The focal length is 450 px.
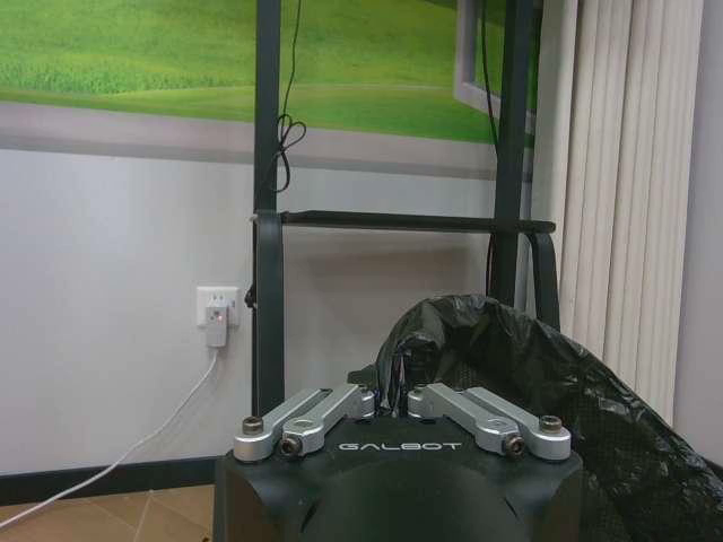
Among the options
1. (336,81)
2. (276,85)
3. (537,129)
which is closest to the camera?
(276,85)

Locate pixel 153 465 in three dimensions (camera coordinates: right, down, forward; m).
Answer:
(-0.440, 0.394, 0.927)

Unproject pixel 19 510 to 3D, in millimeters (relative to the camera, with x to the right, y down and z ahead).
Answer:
(-655, 445, 846)

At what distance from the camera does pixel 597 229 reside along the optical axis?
973 mm

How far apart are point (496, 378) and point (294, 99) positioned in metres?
0.806

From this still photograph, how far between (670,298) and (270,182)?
95.0 cm

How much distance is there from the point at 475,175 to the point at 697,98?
551 millimetres

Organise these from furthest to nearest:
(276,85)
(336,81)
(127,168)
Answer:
(336,81) → (127,168) → (276,85)

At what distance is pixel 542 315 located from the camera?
0.826 m

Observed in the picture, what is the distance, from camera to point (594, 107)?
943mm

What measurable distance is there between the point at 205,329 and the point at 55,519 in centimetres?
43.5

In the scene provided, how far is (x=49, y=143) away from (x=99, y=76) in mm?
159

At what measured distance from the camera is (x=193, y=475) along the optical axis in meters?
0.948

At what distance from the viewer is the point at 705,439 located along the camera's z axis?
1.031 meters

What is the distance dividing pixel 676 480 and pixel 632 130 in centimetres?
93.5

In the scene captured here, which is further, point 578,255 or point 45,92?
point 578,255

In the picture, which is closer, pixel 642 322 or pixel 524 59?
pixel 524 59

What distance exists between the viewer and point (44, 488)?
876 mm

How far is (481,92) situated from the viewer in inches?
40.60

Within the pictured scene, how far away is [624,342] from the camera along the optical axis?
3.351 feet

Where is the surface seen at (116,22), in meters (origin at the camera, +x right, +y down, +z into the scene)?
(-0.462, -0.482, 0.829)

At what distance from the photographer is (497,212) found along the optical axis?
96.6 centimetres

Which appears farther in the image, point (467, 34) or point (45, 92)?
point (467, 34)
